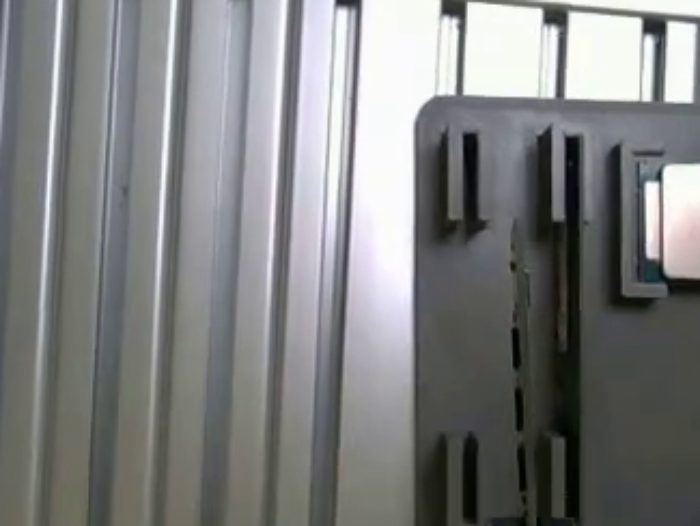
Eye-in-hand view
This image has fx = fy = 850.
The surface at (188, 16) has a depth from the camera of 0.329 m.
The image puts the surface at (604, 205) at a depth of 0.312 m.
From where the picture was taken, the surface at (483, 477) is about 0.304 m away.
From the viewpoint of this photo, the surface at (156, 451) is 0.315 m away.
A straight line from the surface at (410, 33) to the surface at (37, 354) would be 0.180 m long.
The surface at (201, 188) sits 0.323 m from the camera.
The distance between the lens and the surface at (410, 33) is 0.327 m.
